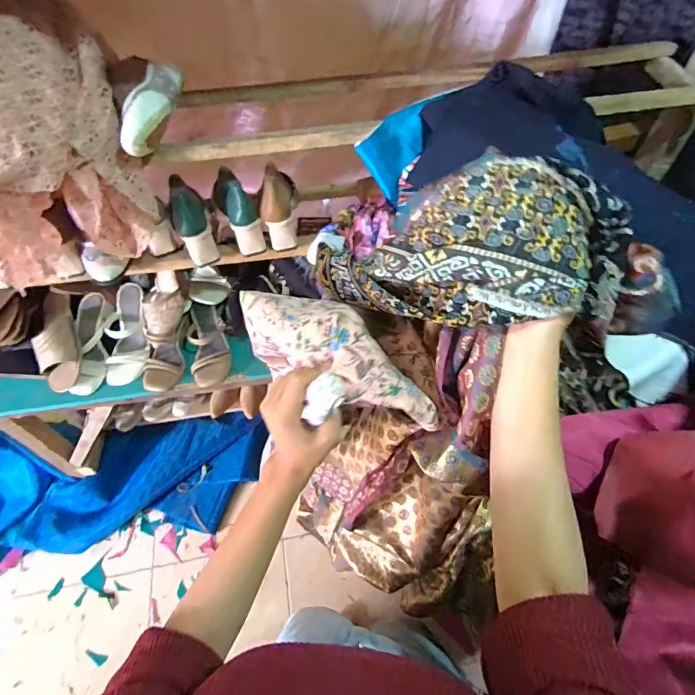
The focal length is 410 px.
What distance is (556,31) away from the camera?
96.0 centimetres

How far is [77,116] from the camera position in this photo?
0.545m

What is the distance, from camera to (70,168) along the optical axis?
0.549m

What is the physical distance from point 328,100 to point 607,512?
1.038 metres

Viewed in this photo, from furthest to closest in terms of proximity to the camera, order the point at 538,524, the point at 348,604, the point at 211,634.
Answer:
the point at 348,604
the point at 211,634
the point at 538,524

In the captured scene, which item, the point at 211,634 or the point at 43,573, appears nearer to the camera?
the point at 211,634

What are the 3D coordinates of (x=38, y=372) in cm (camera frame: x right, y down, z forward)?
(-67.3, 5.4, 88.7)

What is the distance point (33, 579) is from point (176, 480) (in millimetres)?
443

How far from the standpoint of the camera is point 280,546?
1228 mm

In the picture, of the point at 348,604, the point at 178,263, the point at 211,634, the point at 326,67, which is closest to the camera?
the point at 211,634

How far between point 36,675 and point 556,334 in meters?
1.534

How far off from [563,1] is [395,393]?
42.92 inches

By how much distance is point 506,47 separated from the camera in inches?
38.88

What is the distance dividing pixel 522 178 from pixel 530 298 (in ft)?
0.328

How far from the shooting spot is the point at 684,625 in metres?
0.337

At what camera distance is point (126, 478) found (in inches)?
50.49

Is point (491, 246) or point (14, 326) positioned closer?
point (491, 246)

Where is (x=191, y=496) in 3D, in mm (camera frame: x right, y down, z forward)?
(-504, 483, 1318)

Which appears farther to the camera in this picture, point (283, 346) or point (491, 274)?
point (283, 346)

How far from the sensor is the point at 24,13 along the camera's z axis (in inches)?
20.68

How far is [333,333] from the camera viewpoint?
0.390 m

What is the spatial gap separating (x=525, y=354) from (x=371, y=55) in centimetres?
92.7

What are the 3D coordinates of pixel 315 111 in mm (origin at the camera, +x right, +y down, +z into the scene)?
(-82, -599, 1035)
